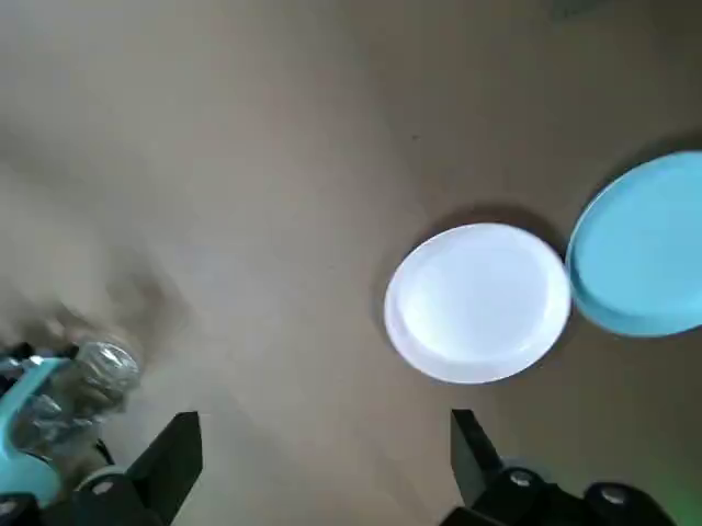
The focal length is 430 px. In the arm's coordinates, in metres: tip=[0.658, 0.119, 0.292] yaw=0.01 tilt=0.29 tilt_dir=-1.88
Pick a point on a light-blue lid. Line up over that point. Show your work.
Light-blue lid: pixel (634, 249)
Spot straight below the gripper: (371, 209)
Error right in the image ~ 0.257 m
Error up in the image ~ -0.035 m
Image right, in the arm's axes = (cos(yaw), sin(yaw)) = (cos(0.01), sin(0.01)) = (1.000, 0.010)
Image up, in the arm's axes = (-sin(yaw), cos(yaw)) = (-0.010, 1.000)
Move = error right * image right + error up * image up = 0.257 * (1.000, 0.010) + (-0.035) * (-0.010, 1.000) = (0.257, -0.032) m
New position = tip + move = (0.658, 0.119) + (0.257, -0.032) = (0.915, 0.087) m
Distance to move = sqrt(0.257**2 + (-0.032)**2) = 0.259 m
Lined up to begin with (within 0.02 m)? 0.259 >= 0.02, so no
